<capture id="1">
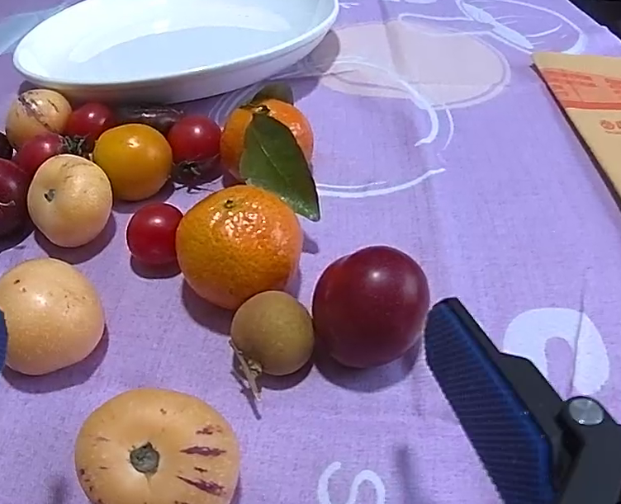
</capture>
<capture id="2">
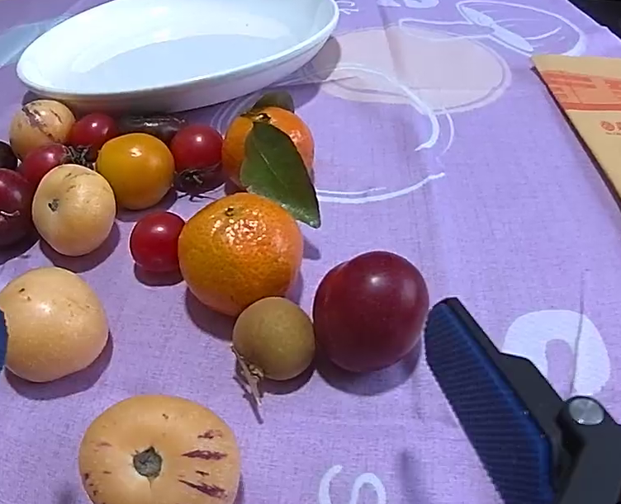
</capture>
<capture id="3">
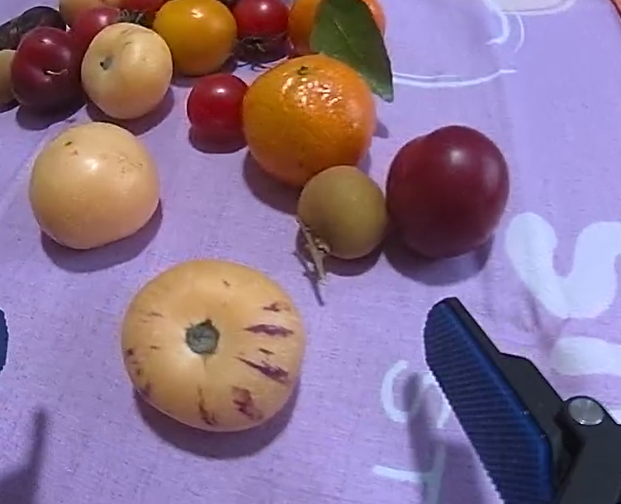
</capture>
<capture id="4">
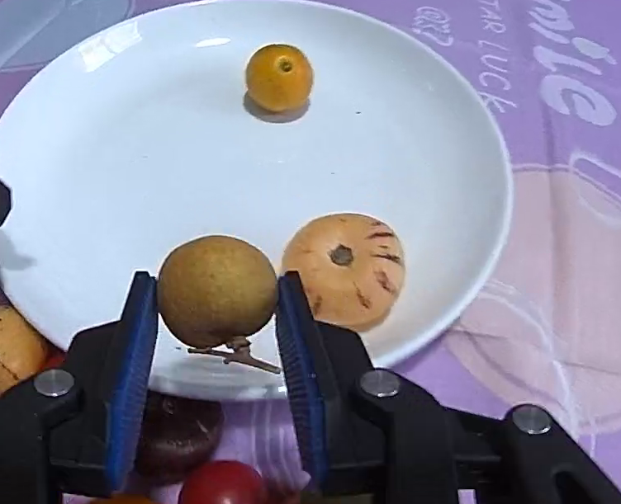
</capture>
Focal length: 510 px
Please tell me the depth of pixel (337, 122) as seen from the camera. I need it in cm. 28.0 cm
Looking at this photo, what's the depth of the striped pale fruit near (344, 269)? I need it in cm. 18.7 cm
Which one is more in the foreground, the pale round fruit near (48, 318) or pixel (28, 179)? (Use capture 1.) The pale round fruit near (48, 318)
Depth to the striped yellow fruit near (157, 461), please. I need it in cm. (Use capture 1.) 12.5 cm
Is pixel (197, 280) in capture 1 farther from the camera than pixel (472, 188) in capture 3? Yep
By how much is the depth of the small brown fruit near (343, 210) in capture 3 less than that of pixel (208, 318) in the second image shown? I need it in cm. 4.9 cm
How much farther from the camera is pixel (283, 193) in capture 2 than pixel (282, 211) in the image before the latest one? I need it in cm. 3.2 cm
